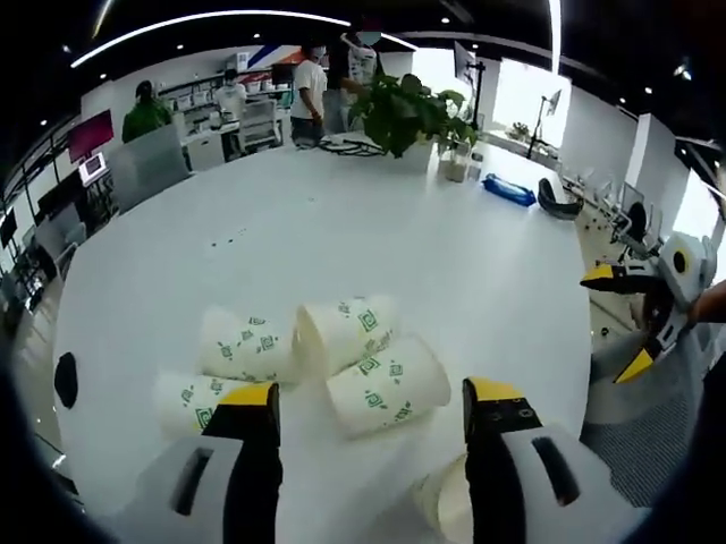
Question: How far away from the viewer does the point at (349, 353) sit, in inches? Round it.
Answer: 8

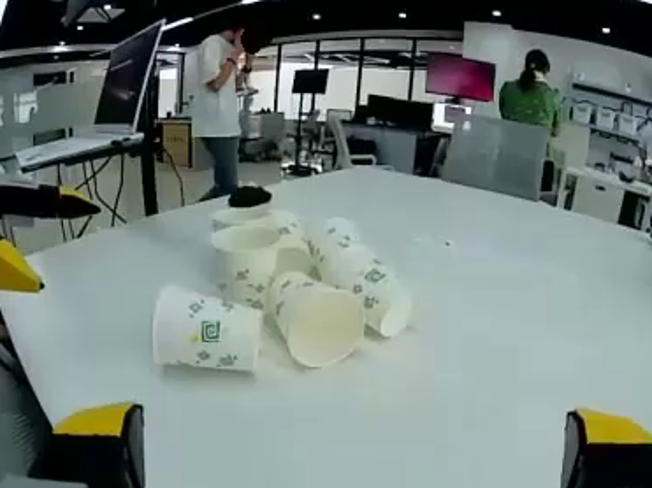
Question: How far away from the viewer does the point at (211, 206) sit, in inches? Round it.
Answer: 30

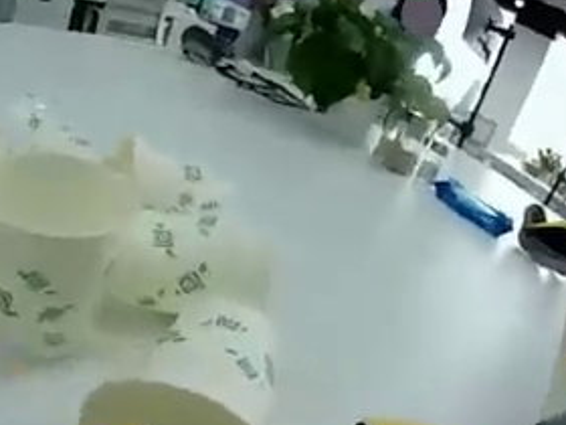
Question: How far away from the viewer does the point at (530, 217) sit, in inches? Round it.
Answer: 30

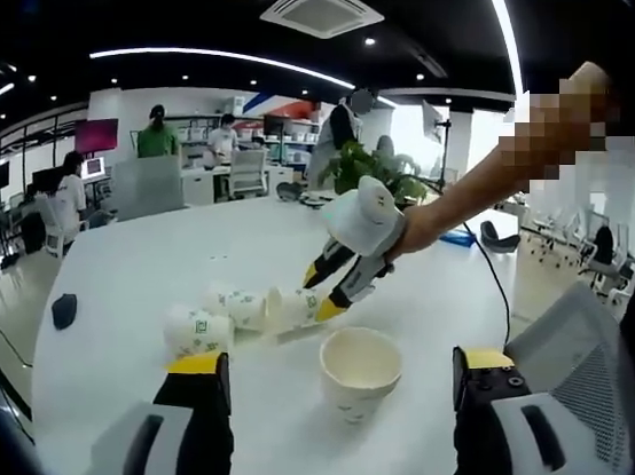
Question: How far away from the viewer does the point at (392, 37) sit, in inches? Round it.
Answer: 104

